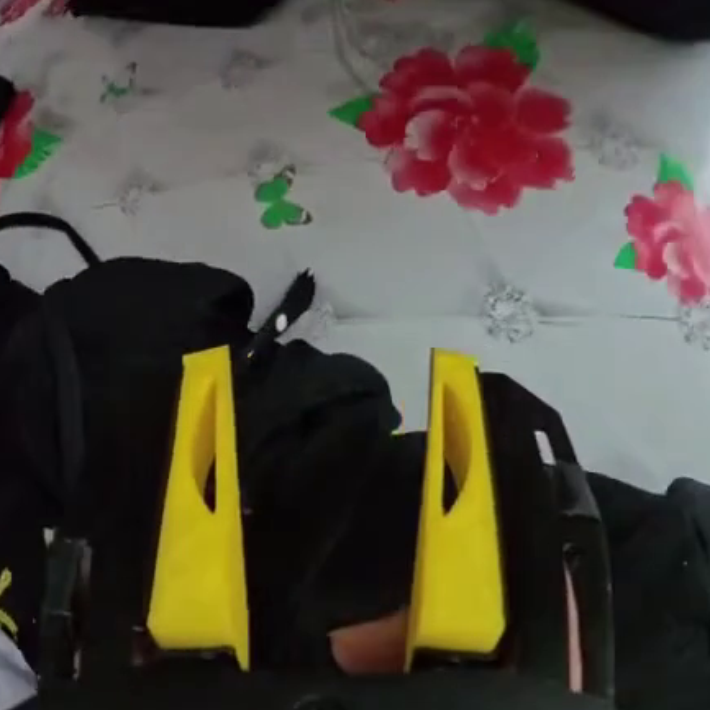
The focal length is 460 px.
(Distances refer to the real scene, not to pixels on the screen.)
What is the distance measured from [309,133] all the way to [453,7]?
159 millimetres

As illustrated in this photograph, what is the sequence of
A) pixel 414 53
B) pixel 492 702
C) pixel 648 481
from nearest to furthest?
pixel 492 702 < pixel 648 481 < pixel 414 53

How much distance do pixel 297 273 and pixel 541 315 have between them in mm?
147

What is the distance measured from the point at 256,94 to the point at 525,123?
0.199 metres

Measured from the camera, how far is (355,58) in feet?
1.002

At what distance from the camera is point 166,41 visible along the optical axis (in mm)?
357

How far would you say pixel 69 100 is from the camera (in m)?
0.375

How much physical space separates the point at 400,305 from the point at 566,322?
0.094 m

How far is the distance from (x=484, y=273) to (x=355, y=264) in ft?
0.251

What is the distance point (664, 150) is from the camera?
0.797ft

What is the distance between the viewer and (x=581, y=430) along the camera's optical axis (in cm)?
22.8

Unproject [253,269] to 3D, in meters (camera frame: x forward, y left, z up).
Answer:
(0.289, 0.065, 0.055)

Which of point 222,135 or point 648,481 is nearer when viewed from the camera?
point 648,481

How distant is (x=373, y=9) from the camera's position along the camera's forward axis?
31.2 cm

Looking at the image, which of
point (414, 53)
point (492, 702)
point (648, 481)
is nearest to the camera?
point (492, 702)

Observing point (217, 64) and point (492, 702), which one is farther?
point (217, 64)

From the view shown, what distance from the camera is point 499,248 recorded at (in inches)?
10.11

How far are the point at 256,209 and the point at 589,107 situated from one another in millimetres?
234

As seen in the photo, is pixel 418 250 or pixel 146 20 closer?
pixel 418 250

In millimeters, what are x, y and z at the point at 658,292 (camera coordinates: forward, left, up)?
(231, -173, 35)

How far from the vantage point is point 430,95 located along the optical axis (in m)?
0.286

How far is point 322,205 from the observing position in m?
0.287

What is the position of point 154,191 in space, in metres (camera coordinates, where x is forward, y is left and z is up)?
(0.322, 0.153, 0.128)
